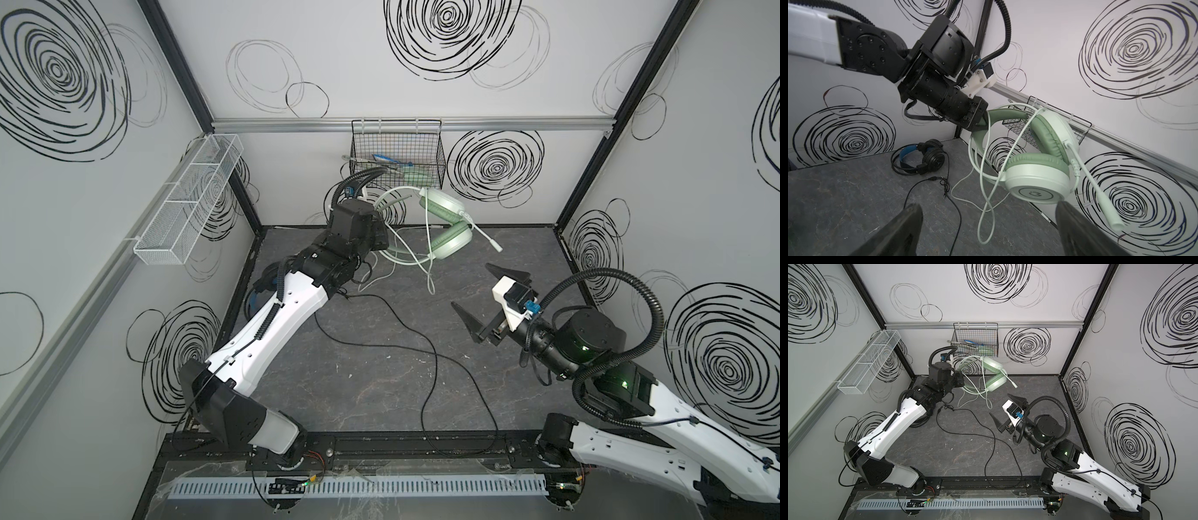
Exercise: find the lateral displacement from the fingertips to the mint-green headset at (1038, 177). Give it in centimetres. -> 7.0 cm to the right
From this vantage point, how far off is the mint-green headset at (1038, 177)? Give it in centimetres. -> 19.3 cm
